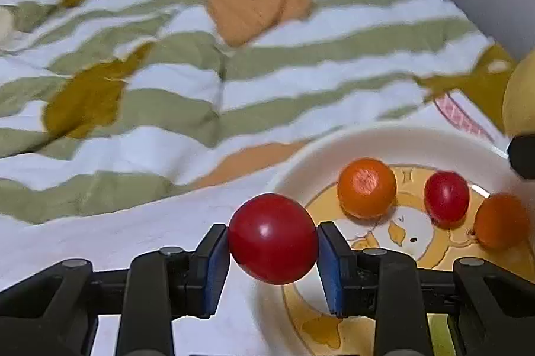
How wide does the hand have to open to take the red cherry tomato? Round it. 3 cm
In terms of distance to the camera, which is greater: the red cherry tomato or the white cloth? The white cloth
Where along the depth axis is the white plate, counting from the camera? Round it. 30 cm
